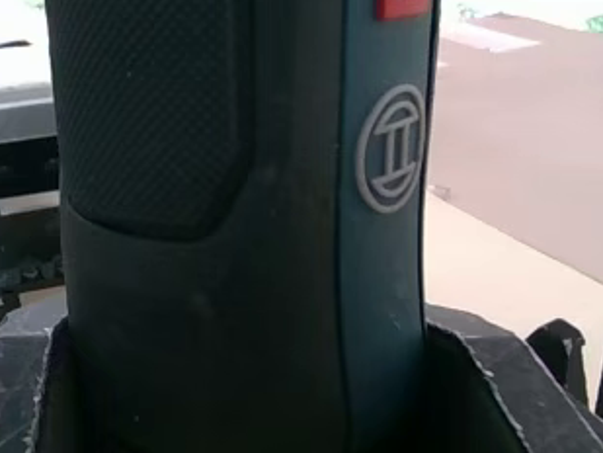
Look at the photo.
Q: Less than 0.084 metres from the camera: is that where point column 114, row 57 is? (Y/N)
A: Y
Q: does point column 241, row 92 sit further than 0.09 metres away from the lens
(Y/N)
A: N
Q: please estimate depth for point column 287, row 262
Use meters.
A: Around 0.065 metres
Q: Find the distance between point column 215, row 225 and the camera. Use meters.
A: Around 0.064 metres
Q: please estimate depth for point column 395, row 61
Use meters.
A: Around 0.065 metres
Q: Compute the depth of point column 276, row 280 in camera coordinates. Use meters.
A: Around 0.065 metres
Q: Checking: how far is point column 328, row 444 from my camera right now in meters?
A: Around 0.073 metres
